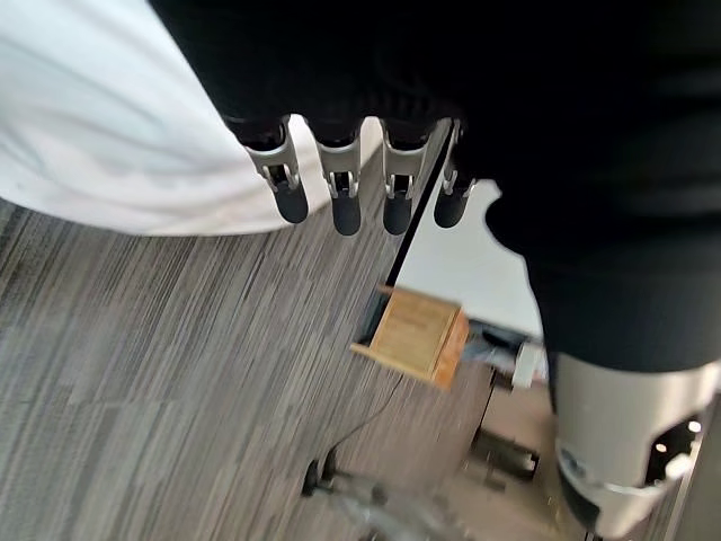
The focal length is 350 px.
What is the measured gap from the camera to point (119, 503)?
29.39 inches

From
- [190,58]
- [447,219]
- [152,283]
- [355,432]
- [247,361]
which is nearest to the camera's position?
[190,58]

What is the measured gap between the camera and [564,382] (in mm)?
69

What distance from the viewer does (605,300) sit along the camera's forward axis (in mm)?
55

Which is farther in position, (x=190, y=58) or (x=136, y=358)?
(x=136, y=358)

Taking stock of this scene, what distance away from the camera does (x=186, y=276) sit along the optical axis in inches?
28.43

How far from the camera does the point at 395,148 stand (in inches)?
4.99

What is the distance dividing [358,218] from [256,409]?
98.1cm

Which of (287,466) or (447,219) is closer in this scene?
(447,219)

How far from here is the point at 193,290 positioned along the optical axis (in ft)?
2.441

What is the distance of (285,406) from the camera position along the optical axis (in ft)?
3.720

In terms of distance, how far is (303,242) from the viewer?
39.00 inches

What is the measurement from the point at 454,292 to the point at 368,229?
42.7cm

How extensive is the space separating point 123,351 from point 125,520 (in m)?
0.410

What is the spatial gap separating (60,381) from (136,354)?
121 mm

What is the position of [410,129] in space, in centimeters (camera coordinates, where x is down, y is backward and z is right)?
(-4.8, -10.4, 1.3)

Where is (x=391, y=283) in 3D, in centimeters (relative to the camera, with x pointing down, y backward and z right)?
(-3.1, -150.0, 9.9)

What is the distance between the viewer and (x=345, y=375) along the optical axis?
141.3 centimetres

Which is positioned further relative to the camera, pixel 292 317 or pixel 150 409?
pixel 292 317

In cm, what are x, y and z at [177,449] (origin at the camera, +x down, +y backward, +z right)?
(37.0, -82.9, -44.5)

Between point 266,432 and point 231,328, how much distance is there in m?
0.413

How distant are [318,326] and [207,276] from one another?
462 millimetres

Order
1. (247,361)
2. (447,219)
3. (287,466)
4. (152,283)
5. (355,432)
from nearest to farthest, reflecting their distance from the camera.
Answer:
(447,219) → (152,283) → (247,361) → (287,466) → (355,432)
